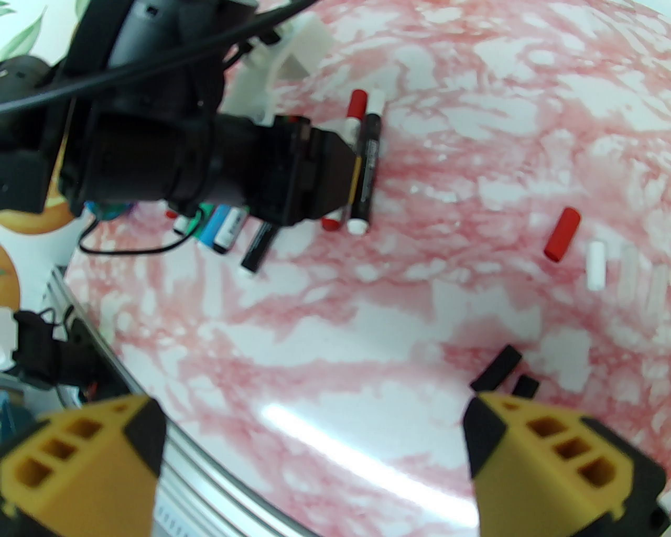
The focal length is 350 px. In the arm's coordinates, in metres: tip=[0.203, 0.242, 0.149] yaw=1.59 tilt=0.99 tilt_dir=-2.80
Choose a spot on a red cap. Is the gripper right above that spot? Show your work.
Red cap: pixel (359, 97)
Spot straight below the gripper: (417, 409)
Gap right in the image ≈ -0.013 m
Gap up in the image ≈ 0.267 m
Image right, in the arm's axes = (cos(yaw), sin(yaw)) = (cos(1.59), sin(1.59)) = (-0.019, 1.000)
Image up, in the arm's axes = (-sin(yaw), cos(yaw)) = (-1.000, -0.019)
Move = gap right · image right + gap up · image up = -0.013 · (-0.019, 1.000) + 0.267 · (-1.000, -0.019) = (-0.267, -0.018) m
Target = tip + move = (0.203, 0.242) + (-0.267, -0.018) = (-0.064, 0.224) m
Length of the move = √((-0.267)² + (-0.018)²) = 0.268 m
Lined up (within 0.02 m)? 0.268 ≥ 0.02, so no
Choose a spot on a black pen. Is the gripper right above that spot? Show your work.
Black pen: pixel (359, 218)
Spot straight below the gripper: (417, 409)
Gap right in the image ≈ -0.027 m
Gap up in the image ≈ 0.142 m
Image right, in the arm's axes = (cos(yaw), sin(yaw)) = (cos(1.59), sin(1.59)) = (-0.019, 1.000)
Image up, in the arm's axes = (-sin(yaw), cos(yaw)) = (-1.000, -0.019)
Move = gap right · image right + gap up · image up = -0.027 · (-0.019, 1.000) + 0.142 · (-1.000, -0.019) = (-0.141, -0.030) m
Target = tip + move = (0.203, 0.242) + (-0.141, -0.030) = (0.062, 0.212) m
Length of the move = √((-0.141)² + (-0.030)²) = 0.144 m
Lined up (within 0.02 m)? 0.144 ≥ 0.02, so no
